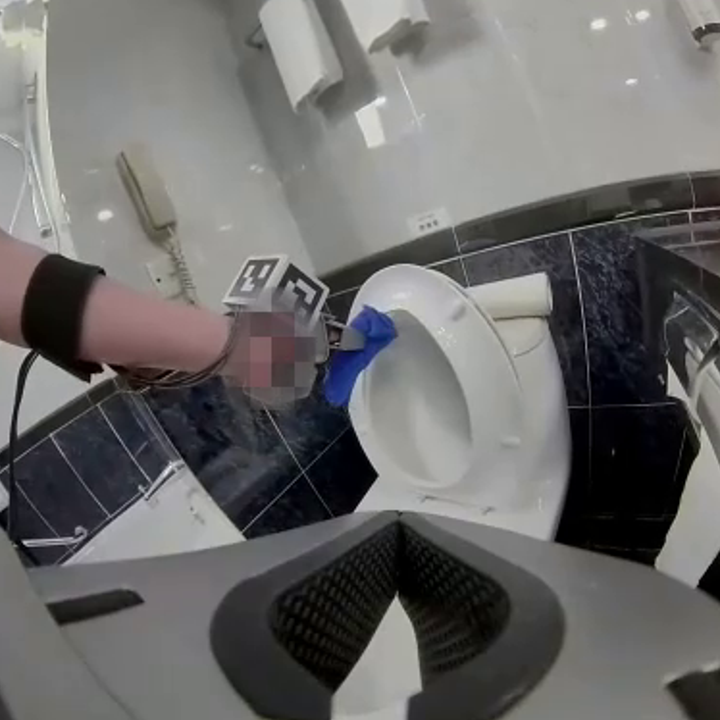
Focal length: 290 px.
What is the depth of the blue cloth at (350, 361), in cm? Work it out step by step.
Actual size: about 14.7 cm
Endpoints: (325, 395), (385, 315)
Size in pixels = sqrt((385 - 325)^2 + (395 - 315)^2) = 100 px
Distance = focal length * actual size / size in pixels = 290 * 14.7 / 100 = 42.6 cm
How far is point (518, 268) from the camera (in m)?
0.563
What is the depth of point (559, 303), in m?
0.553
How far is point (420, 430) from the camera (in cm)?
57.2
